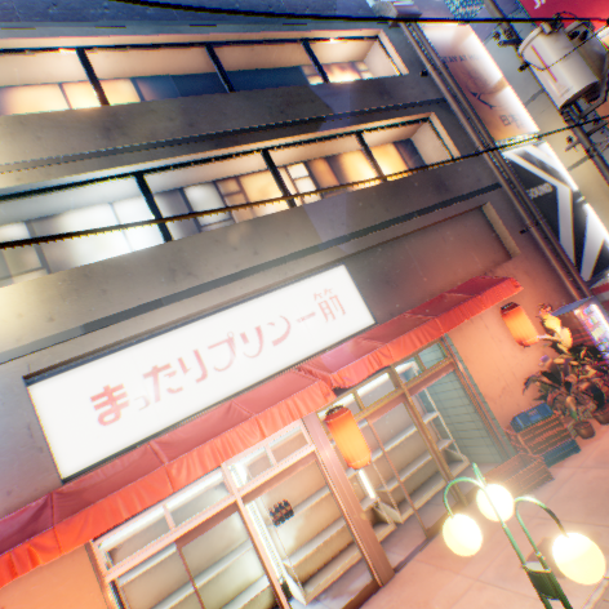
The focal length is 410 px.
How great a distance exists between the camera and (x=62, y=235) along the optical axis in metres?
2.61

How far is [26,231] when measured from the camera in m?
7.30

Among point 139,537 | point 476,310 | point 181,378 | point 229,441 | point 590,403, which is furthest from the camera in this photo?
point 590,403

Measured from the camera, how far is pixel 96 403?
6.17 meters

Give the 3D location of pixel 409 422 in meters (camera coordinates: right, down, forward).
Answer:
(2.54, 2.86, 10.21)

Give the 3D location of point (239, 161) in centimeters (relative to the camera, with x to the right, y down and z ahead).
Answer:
(-146, -320, 910)

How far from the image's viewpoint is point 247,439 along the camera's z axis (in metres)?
5.72

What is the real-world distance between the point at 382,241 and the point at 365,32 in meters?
6.91

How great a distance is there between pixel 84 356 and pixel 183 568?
4.19m

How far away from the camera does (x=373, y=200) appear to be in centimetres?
959

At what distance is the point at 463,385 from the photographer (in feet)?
29.9

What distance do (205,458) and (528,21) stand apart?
8156 mm

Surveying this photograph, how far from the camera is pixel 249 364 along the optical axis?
7.34 m

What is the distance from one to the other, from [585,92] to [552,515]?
952cm

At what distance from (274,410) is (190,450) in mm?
1272

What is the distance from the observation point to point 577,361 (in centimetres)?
886

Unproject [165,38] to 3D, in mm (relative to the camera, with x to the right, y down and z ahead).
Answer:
(-3035, -5825, 8772)

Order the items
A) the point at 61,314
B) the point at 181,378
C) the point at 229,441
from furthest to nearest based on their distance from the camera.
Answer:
1. the point at 181,378
2. the point at 61,314
3. the point at 229,441

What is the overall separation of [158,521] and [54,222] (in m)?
5.80

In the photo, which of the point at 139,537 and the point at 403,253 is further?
the point at 403,253

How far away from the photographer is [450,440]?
9906mm

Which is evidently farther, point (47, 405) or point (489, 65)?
point (489, 65)

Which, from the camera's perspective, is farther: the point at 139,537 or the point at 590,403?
the point at 590,403
